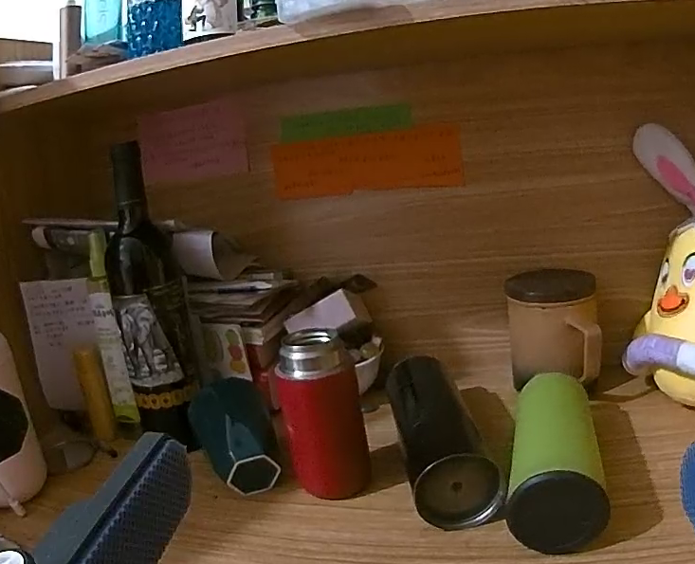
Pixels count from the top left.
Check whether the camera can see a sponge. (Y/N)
N.
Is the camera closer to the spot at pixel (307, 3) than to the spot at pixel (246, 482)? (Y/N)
Y.
